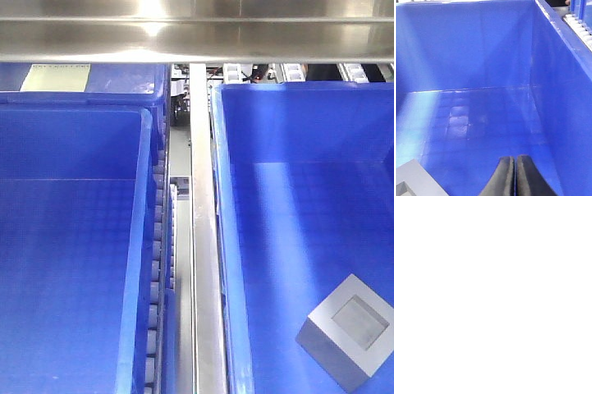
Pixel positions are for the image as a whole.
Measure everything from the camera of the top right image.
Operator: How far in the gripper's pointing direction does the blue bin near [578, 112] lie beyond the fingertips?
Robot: 14.1 centimetres.
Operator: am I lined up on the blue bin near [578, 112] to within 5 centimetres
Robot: No.
